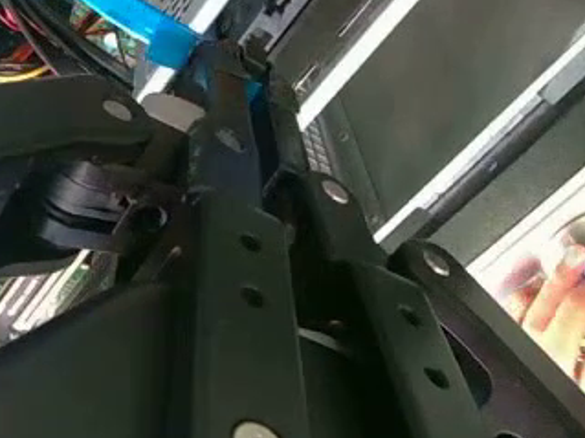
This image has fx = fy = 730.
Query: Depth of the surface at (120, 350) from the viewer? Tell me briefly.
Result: Maybe 7.5 cm.
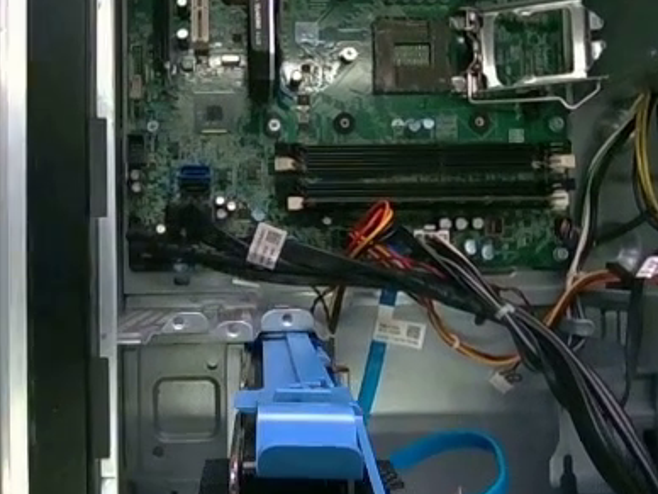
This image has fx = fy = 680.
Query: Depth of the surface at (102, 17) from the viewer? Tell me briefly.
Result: Maybe 21.0 cm.
